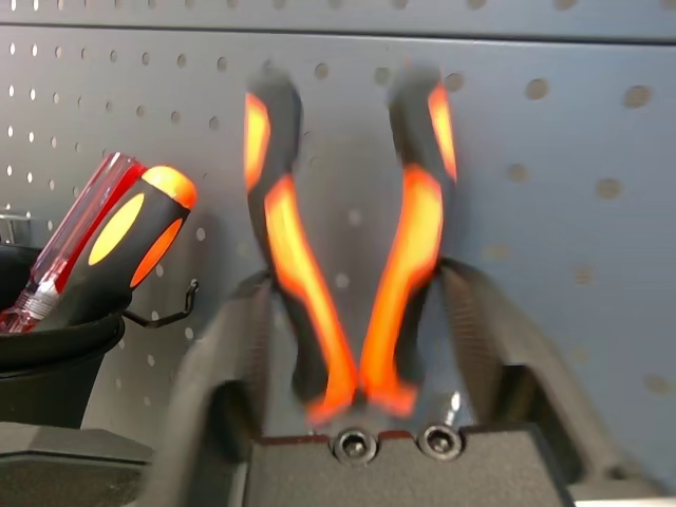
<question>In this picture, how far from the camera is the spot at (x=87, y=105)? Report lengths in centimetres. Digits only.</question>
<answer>22.1</answer>
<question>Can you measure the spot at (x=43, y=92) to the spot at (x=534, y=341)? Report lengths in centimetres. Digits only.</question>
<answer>28.2</answer>
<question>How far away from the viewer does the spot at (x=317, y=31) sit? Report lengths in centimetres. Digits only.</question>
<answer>15.3</answer>
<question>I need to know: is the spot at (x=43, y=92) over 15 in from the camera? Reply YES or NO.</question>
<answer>NO</answer>
